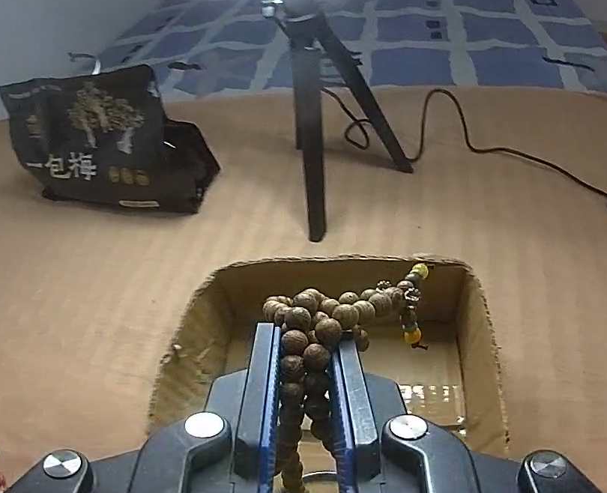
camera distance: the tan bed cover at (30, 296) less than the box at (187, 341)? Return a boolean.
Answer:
false
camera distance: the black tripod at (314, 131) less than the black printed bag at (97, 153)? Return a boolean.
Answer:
true
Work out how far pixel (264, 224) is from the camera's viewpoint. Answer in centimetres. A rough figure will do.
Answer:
41cm
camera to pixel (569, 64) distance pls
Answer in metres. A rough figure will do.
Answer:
0.55m
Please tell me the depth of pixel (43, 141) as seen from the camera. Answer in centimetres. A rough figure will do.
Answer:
44cm
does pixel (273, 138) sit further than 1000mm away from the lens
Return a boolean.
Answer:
false
